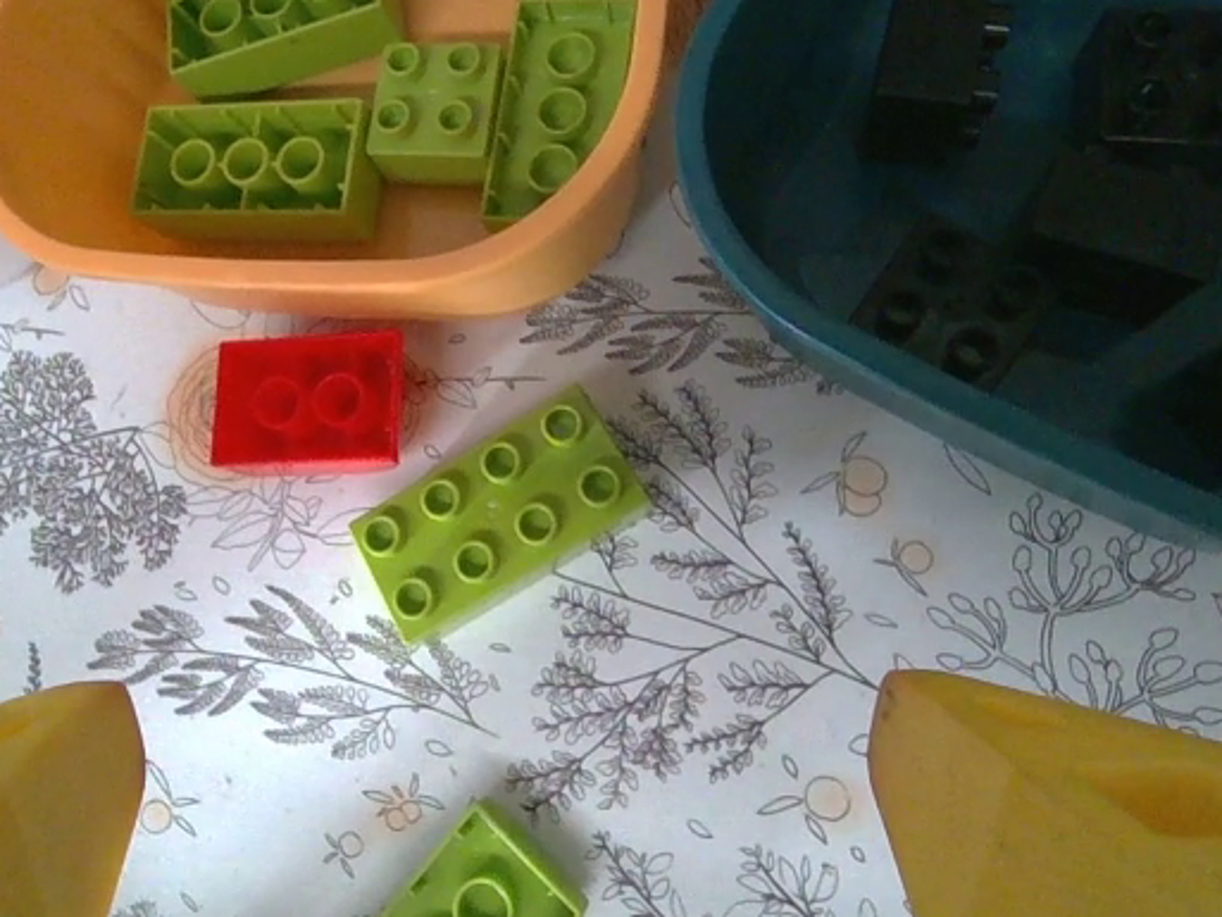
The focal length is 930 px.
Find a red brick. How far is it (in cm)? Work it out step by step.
Position in the image: (303, 398)
Endpoints: (307, 334), (307, 470)
Size in pixels = 470 - 334 = 136 px
True size ≈ 3.3 cm
Distance = focal length · true size / size in pixels = 930 · 3.3 / 136 = 22.6 cm
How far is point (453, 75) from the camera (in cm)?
23.0
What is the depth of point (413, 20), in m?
0.266
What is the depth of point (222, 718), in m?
0.233
